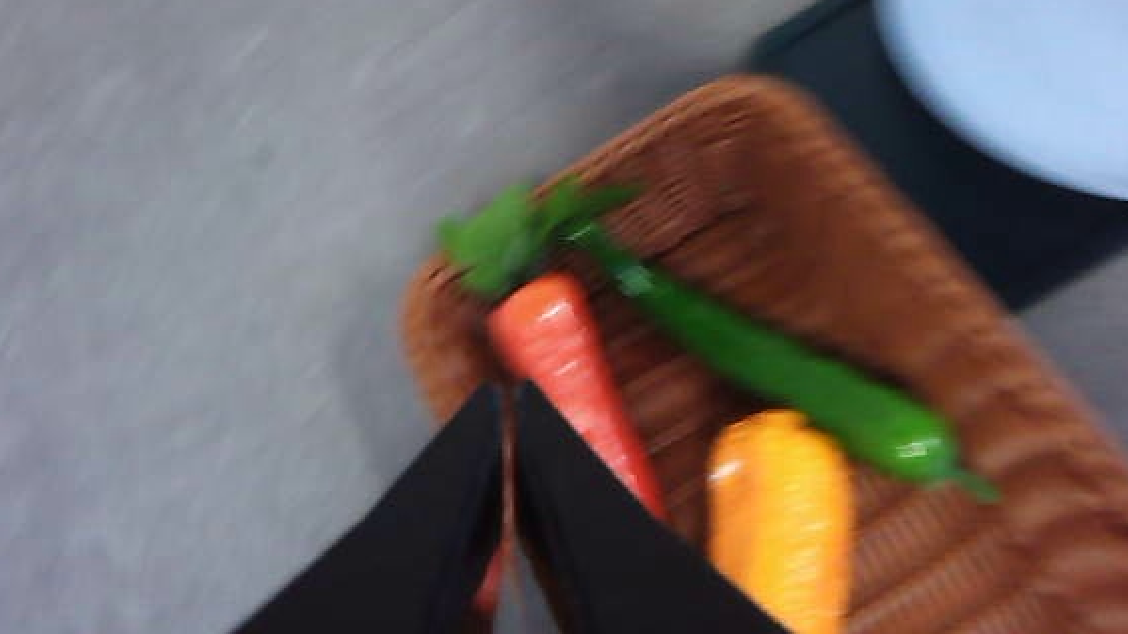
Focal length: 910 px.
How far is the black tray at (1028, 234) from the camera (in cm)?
40.4
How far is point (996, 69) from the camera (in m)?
0.407
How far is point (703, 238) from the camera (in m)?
0.417
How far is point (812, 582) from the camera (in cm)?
31.7
